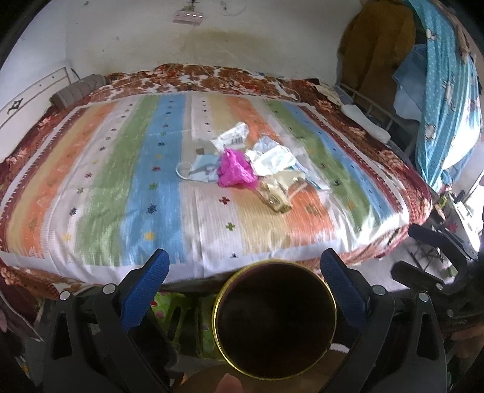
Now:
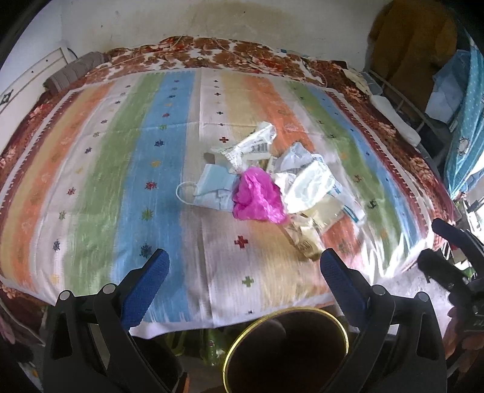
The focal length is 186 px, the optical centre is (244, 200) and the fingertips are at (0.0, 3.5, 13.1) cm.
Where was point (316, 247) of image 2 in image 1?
[282, 200]
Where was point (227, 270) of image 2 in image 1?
[214, 218]
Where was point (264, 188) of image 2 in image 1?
[238, 159]
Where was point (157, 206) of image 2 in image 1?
[161, 181]
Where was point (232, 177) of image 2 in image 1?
[216, 158]
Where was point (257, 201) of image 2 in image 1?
[233, 164]
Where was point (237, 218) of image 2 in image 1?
[221, 186]
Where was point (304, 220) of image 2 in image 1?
[270, 180]
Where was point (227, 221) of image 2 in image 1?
[214, 188]
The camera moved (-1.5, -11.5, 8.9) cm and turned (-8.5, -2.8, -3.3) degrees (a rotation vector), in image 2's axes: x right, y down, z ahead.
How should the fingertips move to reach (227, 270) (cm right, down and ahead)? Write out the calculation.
Match in image 1: (214, 218)
Lens distortion: small
Corrected for the turn = (214, 218) rotated by (8.5, 2.8, 3.3) degrees = (223, 189)
Parallax in y = 189 - 270 = -81 px
Pixels from centre = 189 - 200 = -11 px
Depth = (focal length * move down - pixels from centre * move ahead) / parallax = (186 * (-11.5) - (-11) * 8.9) / (-81) = (-2139 - (-97.9)) / (-81) = -2041.1 / (-81) = 25.2 cm
Right of the camera ≈ -2.5 cm
Down from the camera ≈ 10.0 cm
Offset = (right, down, depth) - fingertips = (-2.5, 10.0, 25.2) - (0.0, 3.5, 13.1) = (-2.5, 6.5, 12.1) cm
Between the fingers? no
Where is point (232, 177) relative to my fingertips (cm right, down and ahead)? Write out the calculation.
Match in image 1: (216, 158)
Lens distortion: small
Corrected for the turn = (216, 158) rotated by (8.5, 2.8, 3.3) degrees = (228, 127)
Parallax in y = 127 - 177 = -50 px
Pixels from centre = 127 - 200 = -73 px
Depth = (focal length * move down - pixels from centre * move ahead) / parallax = (186 * (-11.5) - (-73) * 8.9) / (-50) = (-2139 - (-649.7)) / (-50) = -1489.3 / (-50) = 29.8 cm
Right of the camera = (x - centre x) * depth / focal length = (232 - 244) * 29.8 / 186 = -1.9 cm
Down from the camera = (y - centre y) * depth / focal length = (177 - 200) * 29.8 / 186 = -3.7 cm
Offset = (right, down, depth) - fingertips = (-1.9, -3.7, 29.8) - (0.0, 3.5, 13.1) = (-1.9, -7.2, 16.7) cm
Between the fingers? no
